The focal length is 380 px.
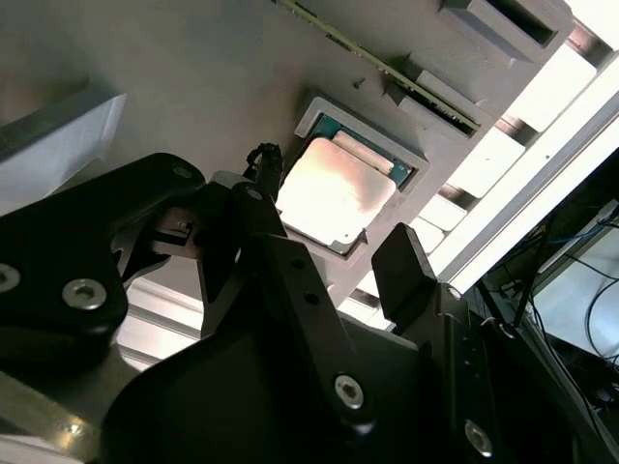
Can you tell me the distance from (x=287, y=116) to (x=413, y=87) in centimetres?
5.5

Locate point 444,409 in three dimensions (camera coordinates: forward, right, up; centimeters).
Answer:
(7.3, 2.6, -3.5)

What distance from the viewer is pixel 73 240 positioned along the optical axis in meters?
0.072

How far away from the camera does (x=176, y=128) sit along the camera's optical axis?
166 millimetres

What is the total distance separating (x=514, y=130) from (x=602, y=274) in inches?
48.91

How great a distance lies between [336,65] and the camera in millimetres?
152

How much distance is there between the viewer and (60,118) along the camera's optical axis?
0.126 m

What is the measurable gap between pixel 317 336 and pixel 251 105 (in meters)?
0.116

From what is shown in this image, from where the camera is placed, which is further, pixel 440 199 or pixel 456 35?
pixel 440 199

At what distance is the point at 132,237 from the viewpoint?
9.2 centimetres

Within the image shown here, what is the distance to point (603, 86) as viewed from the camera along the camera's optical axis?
16.3 centimetres

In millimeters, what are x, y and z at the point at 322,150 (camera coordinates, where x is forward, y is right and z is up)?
(155, 6, 32)

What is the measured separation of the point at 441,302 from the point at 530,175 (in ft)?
0.361

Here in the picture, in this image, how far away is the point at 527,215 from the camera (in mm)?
197

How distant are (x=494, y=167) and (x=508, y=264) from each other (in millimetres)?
1126

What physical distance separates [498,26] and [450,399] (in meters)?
0.115

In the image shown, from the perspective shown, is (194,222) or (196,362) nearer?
(196,362)

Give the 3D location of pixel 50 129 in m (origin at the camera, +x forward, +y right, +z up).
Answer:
(0.119, -0.081, 0.031)

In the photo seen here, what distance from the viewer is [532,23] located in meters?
0.125

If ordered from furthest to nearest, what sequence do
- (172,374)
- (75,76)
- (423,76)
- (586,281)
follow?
1. (586,281)
2. (75,76)
3. (423,76)
4. (172,374)

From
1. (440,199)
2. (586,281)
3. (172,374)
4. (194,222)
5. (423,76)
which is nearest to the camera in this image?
(172,374)

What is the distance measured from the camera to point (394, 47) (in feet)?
0.484

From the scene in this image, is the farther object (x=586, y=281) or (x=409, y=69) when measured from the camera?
(x=586, y=281)
